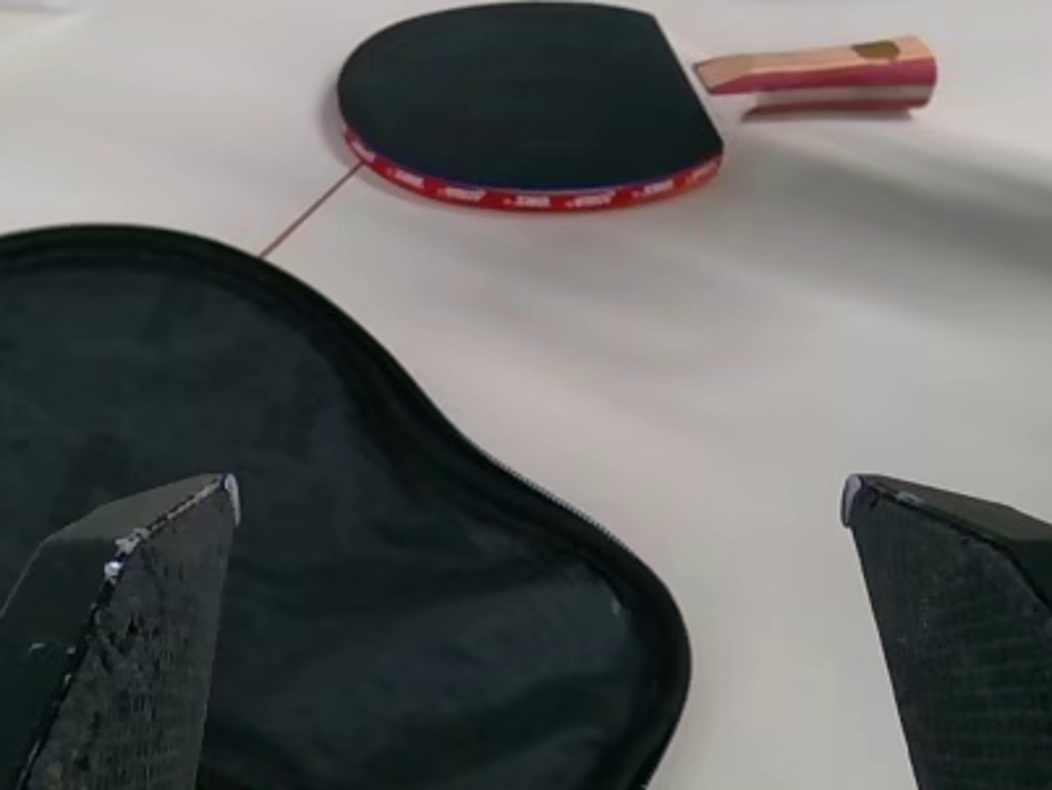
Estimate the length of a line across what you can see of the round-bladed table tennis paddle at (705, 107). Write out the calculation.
Actual size ≈ 25.3 cm
Endpoints: (341, 107), (919, 107)
Apparent size = 919 − 341 = 578 px
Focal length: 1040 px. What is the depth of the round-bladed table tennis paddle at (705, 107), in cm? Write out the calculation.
Depth = focal length × actual size / apparent size = 1040 × 25.3 / 578 = 45.5 cm
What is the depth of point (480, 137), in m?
0.40
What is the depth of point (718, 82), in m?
0.43
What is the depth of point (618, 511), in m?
0.29
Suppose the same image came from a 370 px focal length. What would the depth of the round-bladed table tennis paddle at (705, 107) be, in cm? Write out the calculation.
Depth = focal length × actual size / apparent size = 370 × 25.3 / 578 = 16.2 cm
